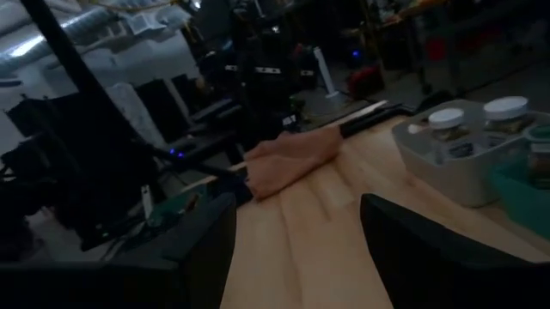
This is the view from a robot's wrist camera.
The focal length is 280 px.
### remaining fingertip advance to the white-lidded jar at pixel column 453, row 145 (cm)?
27.9 cm

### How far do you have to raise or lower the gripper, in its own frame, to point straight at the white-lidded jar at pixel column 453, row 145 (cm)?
down 6.9 cm

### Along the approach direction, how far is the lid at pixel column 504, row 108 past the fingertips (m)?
0.251 m

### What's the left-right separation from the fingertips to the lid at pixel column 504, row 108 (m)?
right 0.275 m

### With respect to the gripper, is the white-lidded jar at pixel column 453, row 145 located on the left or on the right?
right

